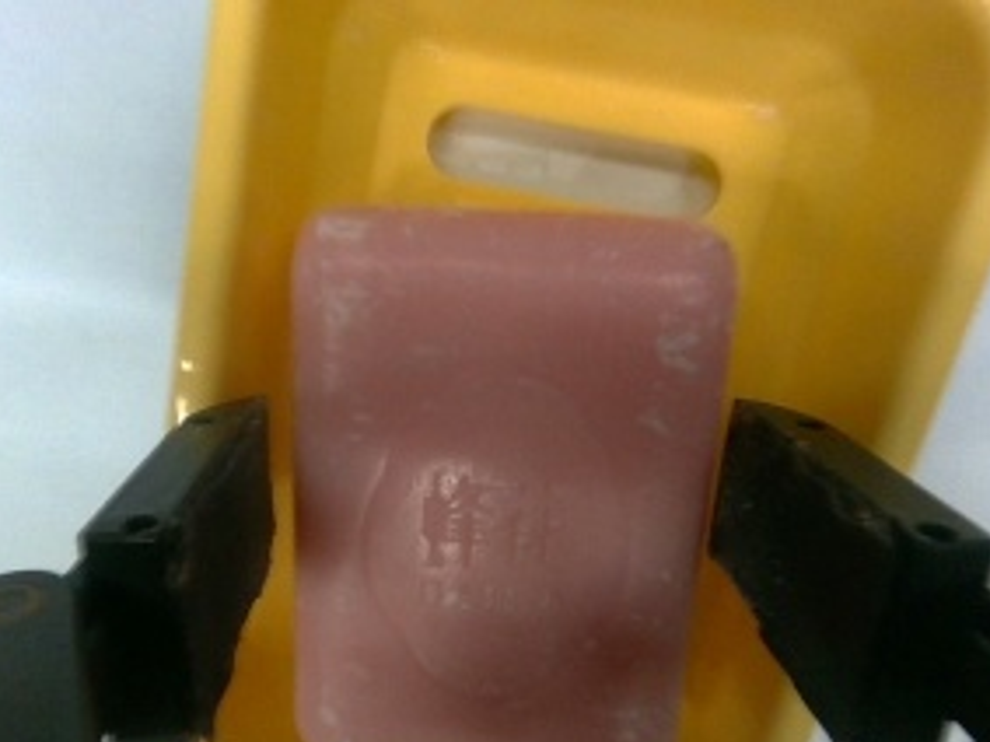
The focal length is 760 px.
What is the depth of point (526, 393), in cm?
7.5
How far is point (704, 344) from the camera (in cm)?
7.2
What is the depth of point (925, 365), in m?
0.089
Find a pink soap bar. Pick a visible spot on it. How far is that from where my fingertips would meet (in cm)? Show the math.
Where the fingertips would meet: pixel (478, 463), depth ~ 11.2 cm
Pink soap bar: pixel (515, 334), depth ~ 7.4 cm
Ahead = object depth - fingertip depth = 7.4 - 11.2 = -3.8 cm
Right of the fingertips ~ 0.1 cm
Down from the fingertips ~ -1.5 cm
Total distance = sqrt(ahead**2 + right**2 + down**2) = sqrt((-3.8)**2 + 0.1**2 + (-1.5)**2) = 4.1 cm
